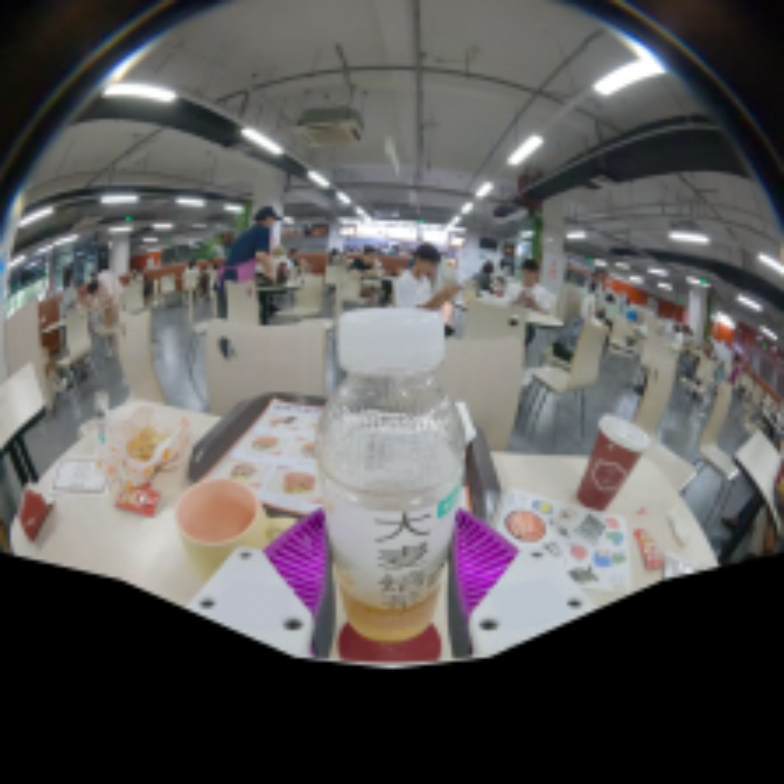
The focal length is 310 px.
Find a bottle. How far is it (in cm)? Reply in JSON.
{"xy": [390, 453], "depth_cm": 9.0}
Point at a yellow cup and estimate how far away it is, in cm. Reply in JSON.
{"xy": [215, 519], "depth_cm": 24.1}
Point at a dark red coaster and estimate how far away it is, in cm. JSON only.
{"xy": [351, 645], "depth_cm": 19.2}
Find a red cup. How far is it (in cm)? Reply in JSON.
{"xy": [617, 446], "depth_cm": 31.3}
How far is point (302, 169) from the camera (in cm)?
466.1
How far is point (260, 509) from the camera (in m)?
0.231
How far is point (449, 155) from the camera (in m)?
4.565
